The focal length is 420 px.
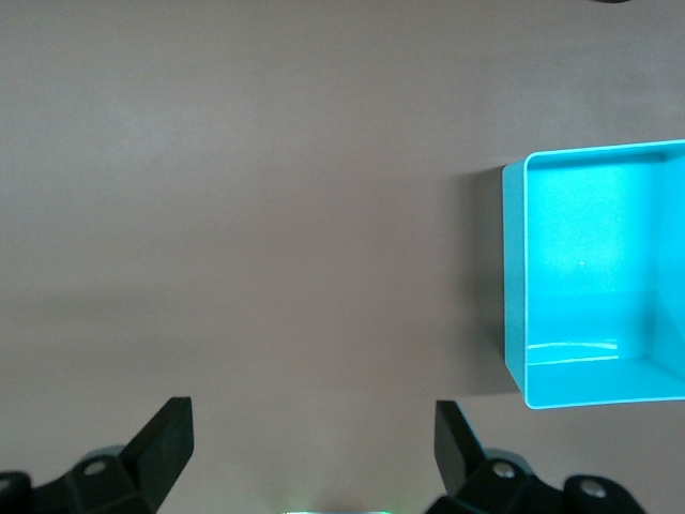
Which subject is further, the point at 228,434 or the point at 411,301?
the point at 228,434

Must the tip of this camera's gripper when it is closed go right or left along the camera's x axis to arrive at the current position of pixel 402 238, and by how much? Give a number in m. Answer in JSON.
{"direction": "right", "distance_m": 0.094}

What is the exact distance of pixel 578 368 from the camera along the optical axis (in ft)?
2.001

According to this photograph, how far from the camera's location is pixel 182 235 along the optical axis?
0.597 metres

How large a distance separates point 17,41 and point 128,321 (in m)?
0.409

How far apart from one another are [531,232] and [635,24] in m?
0.297

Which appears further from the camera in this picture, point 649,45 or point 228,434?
point 228,434

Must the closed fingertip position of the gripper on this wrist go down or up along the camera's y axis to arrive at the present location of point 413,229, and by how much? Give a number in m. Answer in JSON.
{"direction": "up", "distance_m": 0.101}

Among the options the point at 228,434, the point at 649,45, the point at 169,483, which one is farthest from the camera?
the point at 228,434

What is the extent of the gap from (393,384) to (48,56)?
67.1cm

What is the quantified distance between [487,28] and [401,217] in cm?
27.2

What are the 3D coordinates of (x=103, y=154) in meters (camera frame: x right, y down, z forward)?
(-0.340, -0.146, 0.578)

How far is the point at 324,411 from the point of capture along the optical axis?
0.647m

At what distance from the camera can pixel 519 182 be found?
507 millimetres

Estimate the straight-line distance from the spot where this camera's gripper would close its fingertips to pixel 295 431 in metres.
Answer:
0.538

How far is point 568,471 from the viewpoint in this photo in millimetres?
660

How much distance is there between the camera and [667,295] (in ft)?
1.947

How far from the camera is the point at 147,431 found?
0.408 feet

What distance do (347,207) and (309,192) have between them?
57 mm

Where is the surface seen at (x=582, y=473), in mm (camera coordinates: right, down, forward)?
(382, 346, 660)

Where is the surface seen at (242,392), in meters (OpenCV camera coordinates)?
(-0.160, 0.208, 0.642)

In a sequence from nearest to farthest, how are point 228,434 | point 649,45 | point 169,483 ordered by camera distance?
point 169,483, point 649,45, point 228,434

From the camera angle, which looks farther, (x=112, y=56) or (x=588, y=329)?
(x=588, y=329)

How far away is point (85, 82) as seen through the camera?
56.0cm

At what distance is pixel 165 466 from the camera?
128 millimetres

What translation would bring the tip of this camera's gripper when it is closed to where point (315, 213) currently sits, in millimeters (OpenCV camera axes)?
(-32, -124, 426)

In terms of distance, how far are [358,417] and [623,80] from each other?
609mm
